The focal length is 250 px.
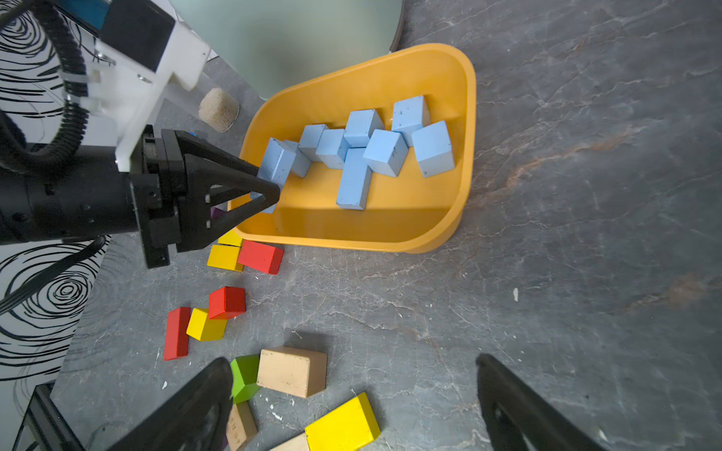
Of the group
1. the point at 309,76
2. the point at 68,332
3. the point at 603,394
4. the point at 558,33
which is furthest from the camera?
the point at 68,332

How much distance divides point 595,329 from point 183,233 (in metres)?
0.284

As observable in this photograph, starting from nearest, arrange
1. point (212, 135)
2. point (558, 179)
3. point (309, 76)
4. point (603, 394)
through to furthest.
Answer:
point (603, 394)
point (558, 179)
point (309, 76)
point (212, 135)

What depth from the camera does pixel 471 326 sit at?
19.5 centimetres

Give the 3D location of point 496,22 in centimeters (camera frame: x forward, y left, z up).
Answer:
(25.6, -14.6, 19.1)

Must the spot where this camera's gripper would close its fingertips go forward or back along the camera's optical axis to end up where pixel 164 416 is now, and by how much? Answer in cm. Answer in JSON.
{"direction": "back", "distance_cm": 2.9}

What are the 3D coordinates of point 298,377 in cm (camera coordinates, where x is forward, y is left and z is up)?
(22.0, 4.8, -12.4)

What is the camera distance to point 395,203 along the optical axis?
251mm

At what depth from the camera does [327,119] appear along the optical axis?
12.11 inches

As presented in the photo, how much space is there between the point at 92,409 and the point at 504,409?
624 millimetres

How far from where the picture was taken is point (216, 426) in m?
0.085

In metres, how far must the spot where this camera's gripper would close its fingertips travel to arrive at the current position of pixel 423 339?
0.133

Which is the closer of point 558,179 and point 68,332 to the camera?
point 558,179

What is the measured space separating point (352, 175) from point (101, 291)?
59.5 centimetres

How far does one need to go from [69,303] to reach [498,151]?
0.868m

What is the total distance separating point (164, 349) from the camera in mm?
366

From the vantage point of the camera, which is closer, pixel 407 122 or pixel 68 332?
pixel 407 122

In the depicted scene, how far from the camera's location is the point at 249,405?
0.270m

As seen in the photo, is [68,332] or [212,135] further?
[68,332]

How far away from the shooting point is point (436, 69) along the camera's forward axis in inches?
8.41

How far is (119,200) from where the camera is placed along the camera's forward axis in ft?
0.531

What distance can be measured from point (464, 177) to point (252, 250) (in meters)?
0.254

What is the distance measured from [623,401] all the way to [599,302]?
5.2 centimetres

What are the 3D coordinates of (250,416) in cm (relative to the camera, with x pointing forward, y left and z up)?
(26.3, 10.7, -18.6)

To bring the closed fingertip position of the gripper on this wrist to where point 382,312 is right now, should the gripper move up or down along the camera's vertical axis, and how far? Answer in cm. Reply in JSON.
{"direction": "down", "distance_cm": 2.5}

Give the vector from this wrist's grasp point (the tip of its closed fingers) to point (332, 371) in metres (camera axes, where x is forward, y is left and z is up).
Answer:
(0.143, 0.021, -0.078)

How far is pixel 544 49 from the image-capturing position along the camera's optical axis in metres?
0.226
